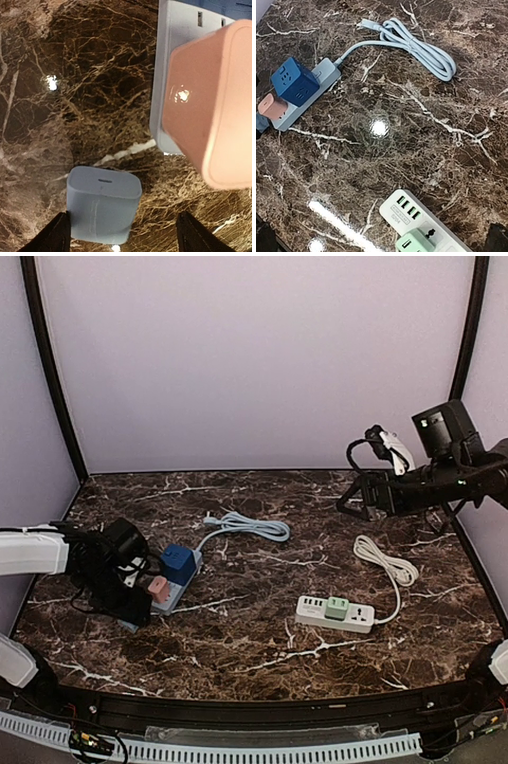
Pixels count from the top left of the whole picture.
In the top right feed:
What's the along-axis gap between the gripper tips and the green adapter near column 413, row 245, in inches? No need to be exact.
4 inches

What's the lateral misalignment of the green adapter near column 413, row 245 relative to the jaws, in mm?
37 millimeters right

